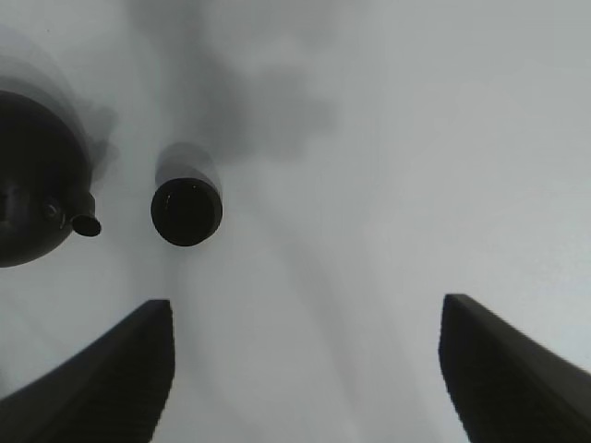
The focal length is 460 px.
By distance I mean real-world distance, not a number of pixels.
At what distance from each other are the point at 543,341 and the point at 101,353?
342 millimetres

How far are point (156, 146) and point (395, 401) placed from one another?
27.5 cm

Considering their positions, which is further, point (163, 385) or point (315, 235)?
point (315, 235)

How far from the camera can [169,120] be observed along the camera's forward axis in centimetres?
35.7

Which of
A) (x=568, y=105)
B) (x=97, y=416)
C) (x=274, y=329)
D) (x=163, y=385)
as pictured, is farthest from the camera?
(x=274, y=329)

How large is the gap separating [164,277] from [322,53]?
0.215 meters

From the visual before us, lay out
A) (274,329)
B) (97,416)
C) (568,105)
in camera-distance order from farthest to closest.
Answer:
(274,329) > (568,105) > (97,416)

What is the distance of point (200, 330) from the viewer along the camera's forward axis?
38.3cm

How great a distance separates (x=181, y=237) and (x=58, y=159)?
9.7 cm

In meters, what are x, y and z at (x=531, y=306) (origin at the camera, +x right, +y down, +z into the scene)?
(0.171, 0.074, 0.339)

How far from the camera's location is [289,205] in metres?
0.354

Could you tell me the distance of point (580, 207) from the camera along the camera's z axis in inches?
12.73

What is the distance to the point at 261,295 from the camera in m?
0.370

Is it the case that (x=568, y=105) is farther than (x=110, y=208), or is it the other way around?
(x=110, y=208)

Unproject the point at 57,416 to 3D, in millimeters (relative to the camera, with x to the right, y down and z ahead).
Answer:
(-35, 31, 68)

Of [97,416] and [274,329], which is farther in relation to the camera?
[274,329]

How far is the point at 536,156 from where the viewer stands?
322mm

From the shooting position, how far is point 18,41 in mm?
363

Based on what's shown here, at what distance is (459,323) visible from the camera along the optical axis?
107mm

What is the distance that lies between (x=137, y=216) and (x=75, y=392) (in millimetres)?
313

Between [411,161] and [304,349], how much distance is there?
17.0cm

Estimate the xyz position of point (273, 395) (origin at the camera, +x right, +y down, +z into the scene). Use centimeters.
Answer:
(-1.8, 15.6, 38.2)

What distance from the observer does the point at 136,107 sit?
0.359m
